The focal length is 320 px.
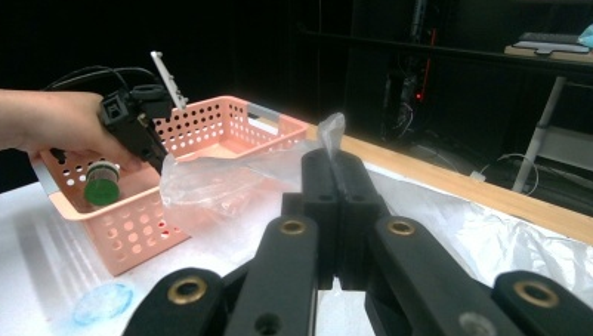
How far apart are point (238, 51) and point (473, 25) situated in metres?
1.22

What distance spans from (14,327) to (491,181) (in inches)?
69.46

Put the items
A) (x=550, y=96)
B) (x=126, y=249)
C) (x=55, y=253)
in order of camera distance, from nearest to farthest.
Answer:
(x=126, y=249), (x=55, y=253), (x=550, y=96)

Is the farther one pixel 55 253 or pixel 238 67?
pixel 238 67

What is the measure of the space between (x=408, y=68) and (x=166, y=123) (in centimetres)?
168.2

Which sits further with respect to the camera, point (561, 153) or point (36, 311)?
point (561, 153)

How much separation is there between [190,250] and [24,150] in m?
0.21

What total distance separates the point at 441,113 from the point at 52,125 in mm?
1877

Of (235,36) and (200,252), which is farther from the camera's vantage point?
(235,36)

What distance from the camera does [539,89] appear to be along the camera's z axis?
1.37 metres

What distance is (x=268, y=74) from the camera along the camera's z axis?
1.51 m

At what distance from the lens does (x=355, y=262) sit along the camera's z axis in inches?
3.27

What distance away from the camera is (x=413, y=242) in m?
0.07

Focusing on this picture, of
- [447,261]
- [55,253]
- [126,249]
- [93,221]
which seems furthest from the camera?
[55,253]

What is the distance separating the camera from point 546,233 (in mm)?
361

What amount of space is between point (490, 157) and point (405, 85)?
59.0 cm

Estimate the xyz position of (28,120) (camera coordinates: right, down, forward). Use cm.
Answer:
(-26.7, -4.7, 32.2)

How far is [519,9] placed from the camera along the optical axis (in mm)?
1490

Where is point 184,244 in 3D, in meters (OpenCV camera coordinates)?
(-0.123, 0.084, 0.353)

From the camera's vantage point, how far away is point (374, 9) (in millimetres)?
1360

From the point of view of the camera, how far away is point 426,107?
1894 mm

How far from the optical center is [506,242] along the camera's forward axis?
0.35m

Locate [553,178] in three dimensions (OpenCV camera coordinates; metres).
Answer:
(1.245, 0.051, 1.518)
